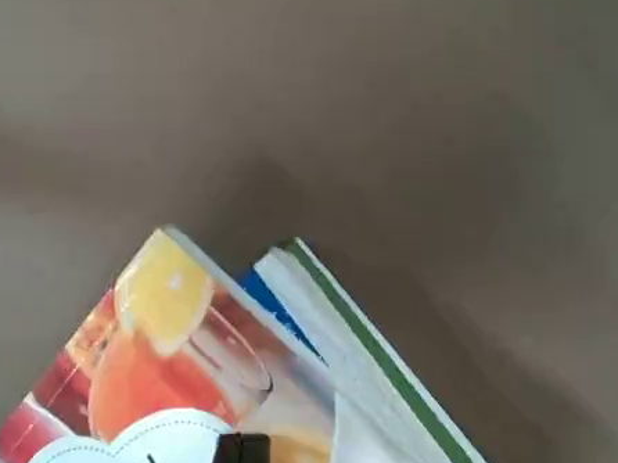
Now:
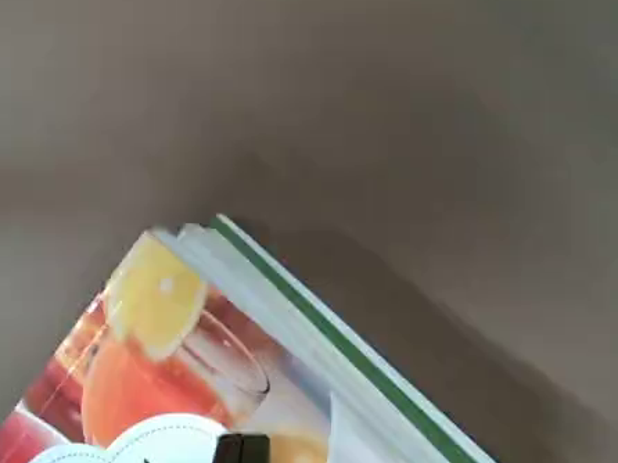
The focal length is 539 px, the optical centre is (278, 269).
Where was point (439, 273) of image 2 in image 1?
[515, 335]
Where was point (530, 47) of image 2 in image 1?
out of view
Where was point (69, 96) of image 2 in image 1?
[156, 95]
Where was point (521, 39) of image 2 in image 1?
out of view
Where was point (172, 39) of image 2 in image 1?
[271, 54]
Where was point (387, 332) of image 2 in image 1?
[451, 385]
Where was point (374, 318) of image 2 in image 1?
[440, 369]
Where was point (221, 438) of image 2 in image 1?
moved
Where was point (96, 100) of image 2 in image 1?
[183, 103]
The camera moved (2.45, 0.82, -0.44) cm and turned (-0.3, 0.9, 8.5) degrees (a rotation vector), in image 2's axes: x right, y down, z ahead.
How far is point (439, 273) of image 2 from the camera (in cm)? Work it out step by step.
Same point in image 1: (515, 335)
Lens distortion: small
Corrected for the turn = (515, 335) rotated by (0.3, -0.9, -8.5) degrees = (512, 297)
Disparity in x = 512 - 439 = 73 px
Pixels from centre = 512 - 278 = 234 px
Depth = (focal length * move right - pixels from centre * move ahead) / disparity = (539 * 2.45 - 234 * (-0.44)) / 73 = (1320.55 - (-102.96)) / 73 = 1423.51 / 73 = 19.5 cm
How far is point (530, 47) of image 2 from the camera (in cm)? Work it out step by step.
Same point in image 1: out of view, so can't triangulate
Depth: about 18.4 cm
